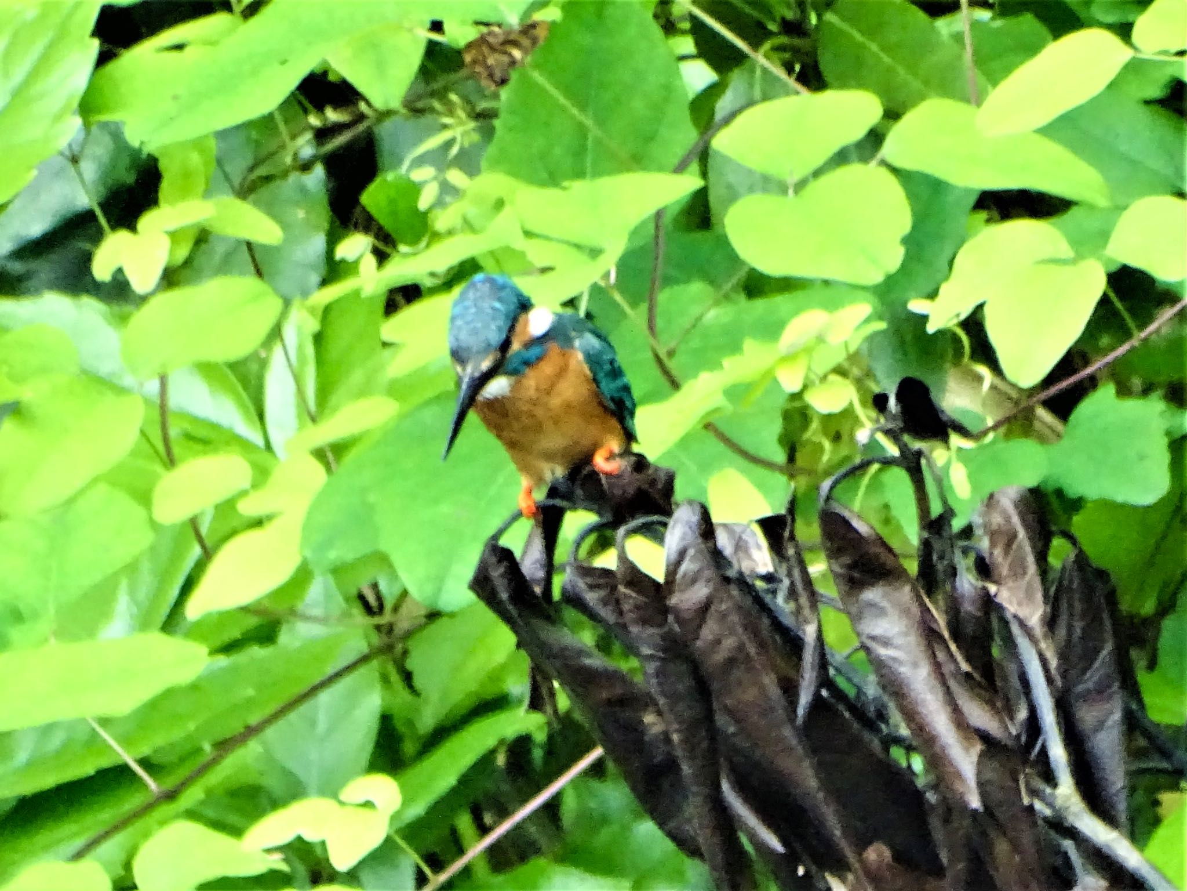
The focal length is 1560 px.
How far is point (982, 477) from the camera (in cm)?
54.6
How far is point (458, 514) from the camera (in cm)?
57.1
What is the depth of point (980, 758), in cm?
37.7
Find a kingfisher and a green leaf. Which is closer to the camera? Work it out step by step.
Kingfisher: pixel (536, 385), depth ≈ 61.2 cm
Green leaf: pixel (986, 156), depth ≈ 52.4 cm
Compare the depths: 52.4 < 61.2
Closer: green leaf
